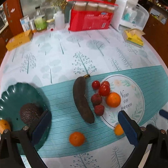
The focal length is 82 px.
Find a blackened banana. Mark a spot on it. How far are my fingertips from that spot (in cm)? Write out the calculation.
Where the fingertips would meet: pixel (83, 109), depth ~ 13.1 cm
Blackened banana: pixel (82, 100), depth ~ 20.9 cm
Ahead = object depth - fingertip depth = 20.9 - 13.1 = 7.8 cm
Right of the fingertips ~ -0.3 cm
Down from the fingertips ~ -0.3 cm
Distance = sqrt(ahead**2 + right**2 + down**2) = sqrt(7.8**2 + (-0.3)**2 + (-0.3)**2) = 7.8 cm
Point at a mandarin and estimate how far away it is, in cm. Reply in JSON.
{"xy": [76, 139], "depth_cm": 16.7}
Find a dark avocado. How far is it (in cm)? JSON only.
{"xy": [30, 114], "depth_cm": 15.9}
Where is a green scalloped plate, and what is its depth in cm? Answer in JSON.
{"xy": [17, 91], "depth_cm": 21.6}
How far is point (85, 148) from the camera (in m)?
0.184
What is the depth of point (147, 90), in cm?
27.7
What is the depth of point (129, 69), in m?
0.309
